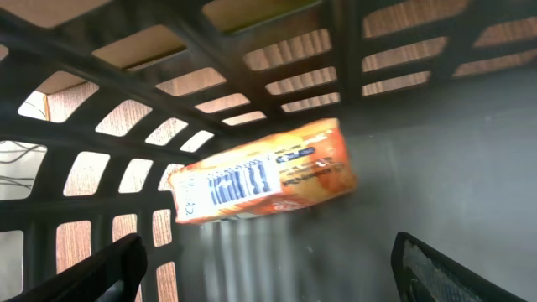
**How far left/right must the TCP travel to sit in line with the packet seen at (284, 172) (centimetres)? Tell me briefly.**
Roughly 0.6 centimetres right.

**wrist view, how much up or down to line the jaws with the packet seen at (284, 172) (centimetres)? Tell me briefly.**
Roughly 2.1 centimetres up.

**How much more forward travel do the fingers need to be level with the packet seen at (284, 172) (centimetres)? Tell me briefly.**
1.6 centimetres from the fingertips.

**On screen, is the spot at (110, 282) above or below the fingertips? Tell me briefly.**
In the picture, the spot at (110, 282) is below the fingertips.

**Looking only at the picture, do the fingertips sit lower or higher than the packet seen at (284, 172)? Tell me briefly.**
The fingertips are lower in the picture.

